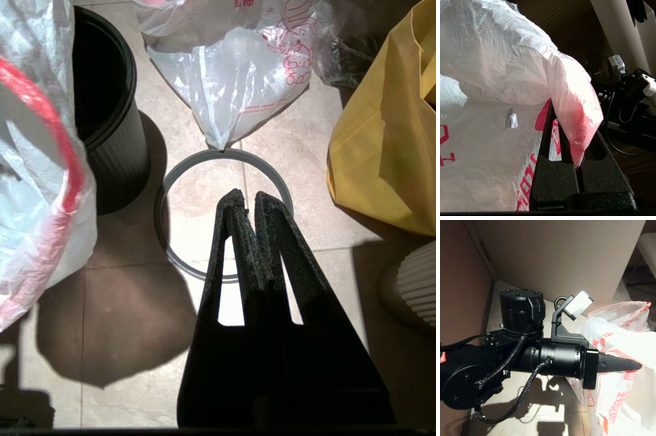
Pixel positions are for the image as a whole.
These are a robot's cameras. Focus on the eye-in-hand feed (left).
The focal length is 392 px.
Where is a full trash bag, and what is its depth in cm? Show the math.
Position in the image: (227, 67)
Opposite edges: (161, 75), (311, 75)
Size in pixels = 311 - 161 = 150 px
Actual size ≈ 29.6 cm
Distance from the camera = focal length * actual size / size in pixels = 392 * 29.6 / 150 = 77.4 cm
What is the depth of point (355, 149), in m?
0.635
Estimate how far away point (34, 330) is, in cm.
65.6
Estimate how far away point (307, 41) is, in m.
0.739
